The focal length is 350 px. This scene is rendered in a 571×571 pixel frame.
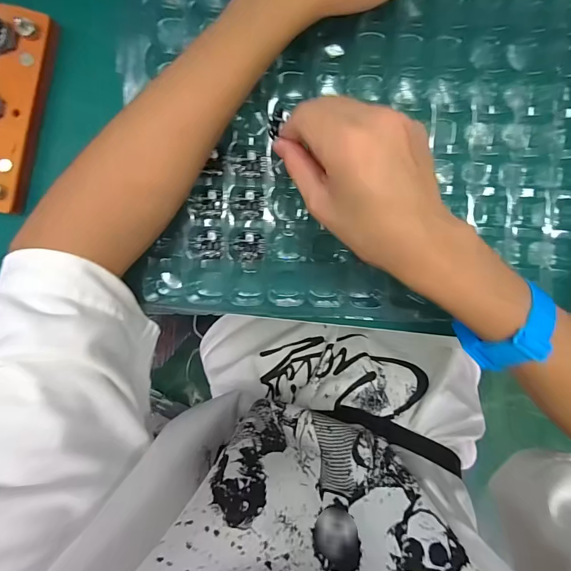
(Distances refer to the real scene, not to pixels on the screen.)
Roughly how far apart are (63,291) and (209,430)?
0.157m

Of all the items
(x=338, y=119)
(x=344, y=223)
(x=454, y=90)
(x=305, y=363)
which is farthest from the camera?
(x=305, y=363)

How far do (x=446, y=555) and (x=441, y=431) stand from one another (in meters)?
0.221

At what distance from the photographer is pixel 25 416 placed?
6.80 inches

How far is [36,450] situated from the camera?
0.565 feet

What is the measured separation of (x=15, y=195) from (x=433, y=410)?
45.0cm

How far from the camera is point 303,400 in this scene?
16.30 inches

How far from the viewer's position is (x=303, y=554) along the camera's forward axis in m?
0.222

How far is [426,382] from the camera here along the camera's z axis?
0.425 m

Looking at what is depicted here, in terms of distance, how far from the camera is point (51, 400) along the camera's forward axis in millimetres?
182

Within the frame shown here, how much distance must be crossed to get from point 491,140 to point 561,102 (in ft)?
0.226

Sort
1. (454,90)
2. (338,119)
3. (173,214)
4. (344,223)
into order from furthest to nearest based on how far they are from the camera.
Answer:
(454,90) > (173,214) > (344,223) > (338,119)

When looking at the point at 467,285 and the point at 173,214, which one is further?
the point at 173,214

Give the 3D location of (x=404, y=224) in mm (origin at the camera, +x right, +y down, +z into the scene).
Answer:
(62, -33, 179)

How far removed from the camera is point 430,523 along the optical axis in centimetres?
22.2

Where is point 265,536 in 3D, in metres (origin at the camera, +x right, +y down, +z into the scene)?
(-0.010, 0.139, 0.214)

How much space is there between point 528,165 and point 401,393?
10.75 inches

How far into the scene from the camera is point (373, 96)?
268 mm

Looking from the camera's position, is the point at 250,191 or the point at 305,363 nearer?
the point at 250,191

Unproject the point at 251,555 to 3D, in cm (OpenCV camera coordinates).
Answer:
(-1.8, 14.3, 20.5)

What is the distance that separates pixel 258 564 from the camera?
0.205 m

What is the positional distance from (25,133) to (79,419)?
216 mm
